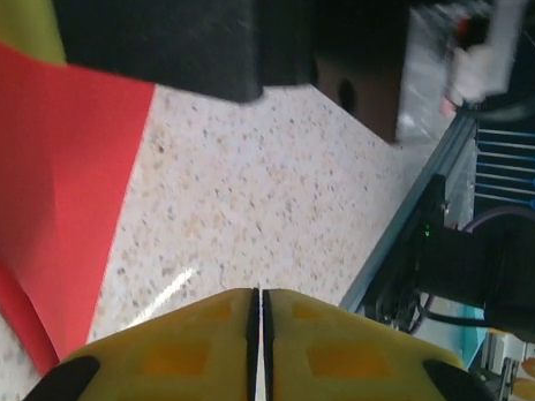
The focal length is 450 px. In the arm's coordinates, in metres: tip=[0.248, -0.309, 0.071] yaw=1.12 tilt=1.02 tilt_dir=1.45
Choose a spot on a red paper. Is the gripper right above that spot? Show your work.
Red paper: at (28, 143)
Spot straight below the gripper: (79, 243)
Offset right in the image ≈ -0.013 m
Offset up in the image ≈ 0.031 m
Image right, in the arm's axes = (cos(yaw), sin(yaw)) = (cos(1.12), sin(1.12)) = (0.436, 0.900)
Image up, in the arm's axes = (-sin(yaw), cos(yaw)) = (-0.900, 0.436)
Move = offset right * image right + offset up * image up = -0.013 * (0.436, 0.900) + 0.031 * (-0.900, 0.436) = (-0.034, 0.002) m
Goal = tip + move = (0.248, -0.309) + (-0.034, 0.002) = (0.214, -0.307) m
Distance to move = sqrt((-0.034)^2 + 0.002^2) = 0.034 m
Lined up (within 0.02 m)? 0.034 >= 0.02, so no
